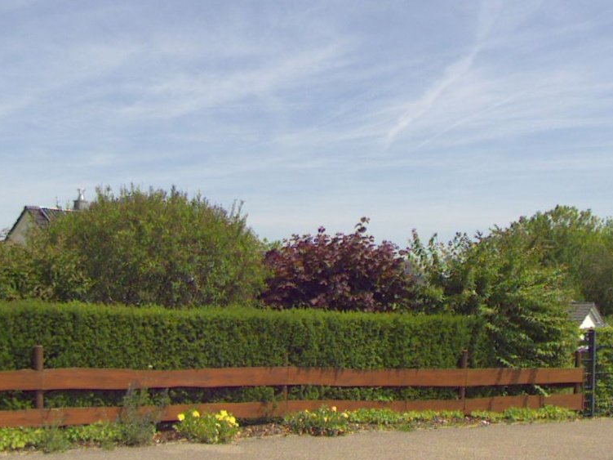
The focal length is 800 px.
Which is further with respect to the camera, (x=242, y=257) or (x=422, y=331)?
(x=422, y=331)

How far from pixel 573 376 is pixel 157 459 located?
772 cm

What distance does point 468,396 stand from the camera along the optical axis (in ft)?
36.8

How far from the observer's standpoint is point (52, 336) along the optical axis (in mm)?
7746

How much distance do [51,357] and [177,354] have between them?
1397 mm

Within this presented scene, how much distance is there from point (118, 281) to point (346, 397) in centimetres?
311

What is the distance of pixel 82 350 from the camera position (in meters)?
7.90

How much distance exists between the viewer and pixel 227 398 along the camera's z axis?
28.8ft

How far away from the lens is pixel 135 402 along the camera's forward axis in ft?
26.5

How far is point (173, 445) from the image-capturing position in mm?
7543

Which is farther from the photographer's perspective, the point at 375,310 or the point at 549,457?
the point at 375,310

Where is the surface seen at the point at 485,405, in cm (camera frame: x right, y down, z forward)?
(247, 235, 1128)

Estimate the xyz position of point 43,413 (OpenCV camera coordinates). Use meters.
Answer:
(-2.56, 1.69, 7.50)

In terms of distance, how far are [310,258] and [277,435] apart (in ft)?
14.1

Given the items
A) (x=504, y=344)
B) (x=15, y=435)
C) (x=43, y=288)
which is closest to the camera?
(x=15, y=435)

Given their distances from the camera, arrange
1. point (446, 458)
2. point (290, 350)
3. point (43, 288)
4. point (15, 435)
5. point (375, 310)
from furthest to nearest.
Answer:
point (375, 310) > point (290, 350) > point (43, 288) > point (446, 458) > point (15, 435)

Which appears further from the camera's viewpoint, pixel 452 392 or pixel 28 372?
pixel 452 392

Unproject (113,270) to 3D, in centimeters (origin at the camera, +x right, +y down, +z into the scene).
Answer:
(-237, 47, 968)

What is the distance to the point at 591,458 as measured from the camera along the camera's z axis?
327 inches

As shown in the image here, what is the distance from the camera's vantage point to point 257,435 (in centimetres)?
842

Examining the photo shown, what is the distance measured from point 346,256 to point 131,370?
16.7 ft

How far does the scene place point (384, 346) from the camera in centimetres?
1033

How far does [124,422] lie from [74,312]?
1.18 m
